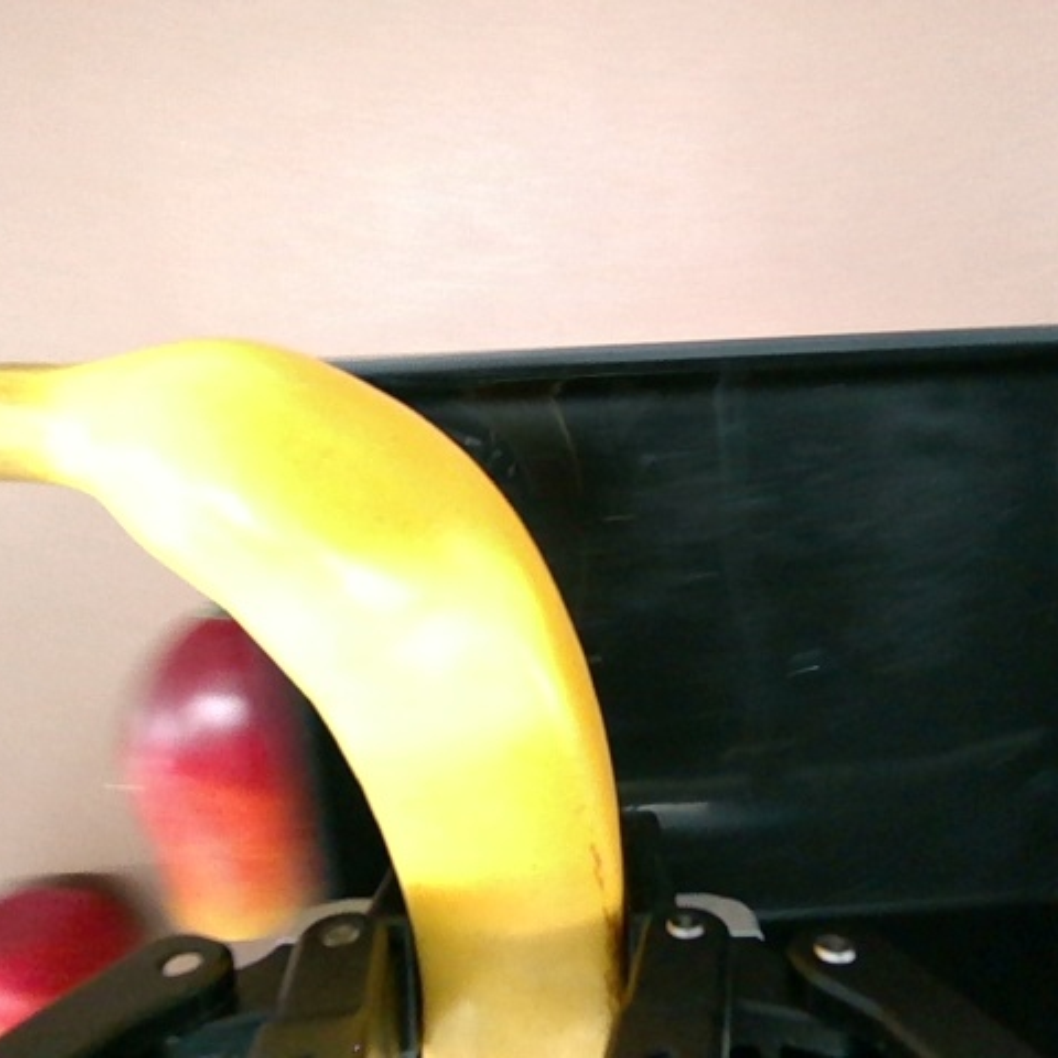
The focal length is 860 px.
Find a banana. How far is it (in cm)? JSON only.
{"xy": [433, 686], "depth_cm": 10.1}
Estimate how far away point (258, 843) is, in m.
0.271
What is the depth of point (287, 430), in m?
0.098
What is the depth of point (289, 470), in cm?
9.6
